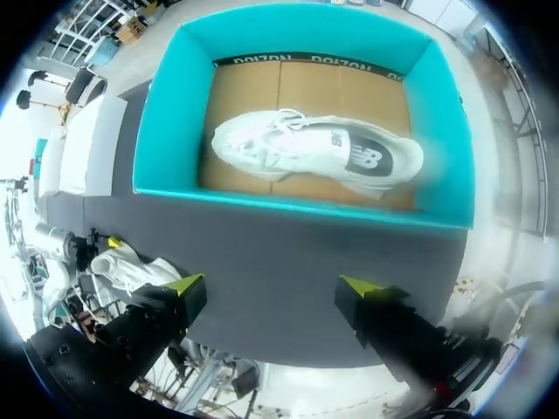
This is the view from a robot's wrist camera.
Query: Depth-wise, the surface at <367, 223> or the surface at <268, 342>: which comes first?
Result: surface at <367, 223>
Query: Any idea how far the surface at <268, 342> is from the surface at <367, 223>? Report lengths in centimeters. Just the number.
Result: 32.3
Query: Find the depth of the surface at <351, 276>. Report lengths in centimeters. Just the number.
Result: 29.3
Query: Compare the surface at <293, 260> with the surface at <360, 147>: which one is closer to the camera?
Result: surface at <360, 147>
